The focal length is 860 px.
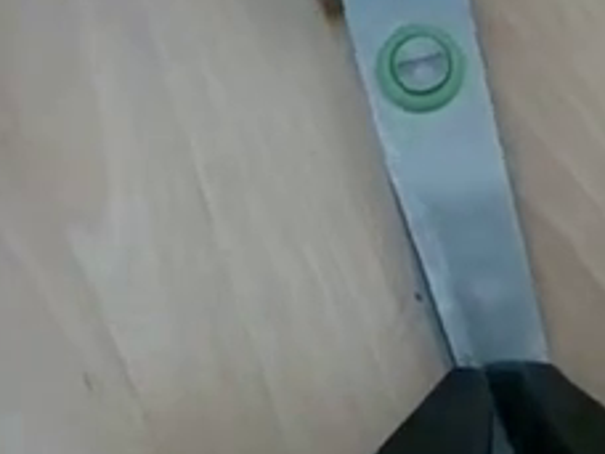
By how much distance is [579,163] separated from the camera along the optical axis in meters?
0.095

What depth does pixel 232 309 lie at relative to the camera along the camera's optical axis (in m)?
0.100

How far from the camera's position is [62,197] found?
0.111m

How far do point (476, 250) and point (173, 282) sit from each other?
37mm

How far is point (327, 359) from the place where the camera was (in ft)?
0.314

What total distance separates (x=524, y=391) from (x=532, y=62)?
0.037m

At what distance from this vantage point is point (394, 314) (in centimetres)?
9.4

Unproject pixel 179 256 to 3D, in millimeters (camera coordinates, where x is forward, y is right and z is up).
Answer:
(106, -14, -4)

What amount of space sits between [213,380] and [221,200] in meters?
0.021

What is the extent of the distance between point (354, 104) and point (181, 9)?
1.04 inches

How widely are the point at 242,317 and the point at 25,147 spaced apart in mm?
36

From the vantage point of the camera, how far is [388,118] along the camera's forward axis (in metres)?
0.092

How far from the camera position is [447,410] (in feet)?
0.290

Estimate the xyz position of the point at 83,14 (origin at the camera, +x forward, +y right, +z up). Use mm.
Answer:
(112, -27, 26)

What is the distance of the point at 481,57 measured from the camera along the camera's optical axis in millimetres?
91

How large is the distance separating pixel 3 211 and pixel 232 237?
1.23 inches

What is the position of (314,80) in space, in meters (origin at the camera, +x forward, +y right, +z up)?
(0.100, 0.002, 0.017)

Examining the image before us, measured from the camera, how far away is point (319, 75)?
0.100 meters
